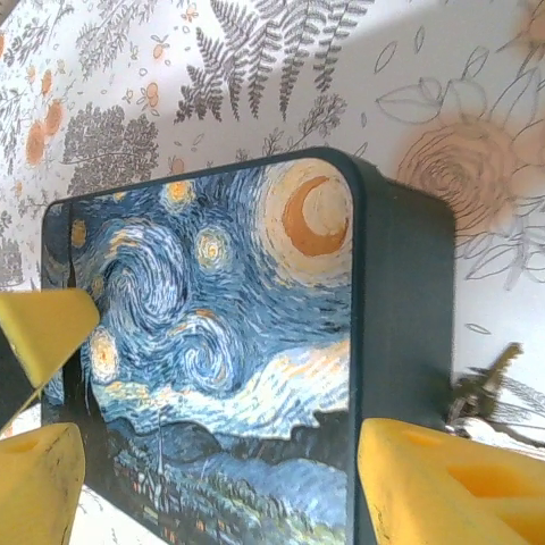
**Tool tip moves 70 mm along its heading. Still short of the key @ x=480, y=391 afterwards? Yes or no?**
no

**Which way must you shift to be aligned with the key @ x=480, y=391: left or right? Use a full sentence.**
To grasp the key @ x=480, y=391, the jaws have to slide right.

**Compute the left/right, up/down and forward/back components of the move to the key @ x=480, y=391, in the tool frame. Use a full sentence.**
It's 90 mm to the right, 29 mm down and 50 mm forward in the gripper's frame.

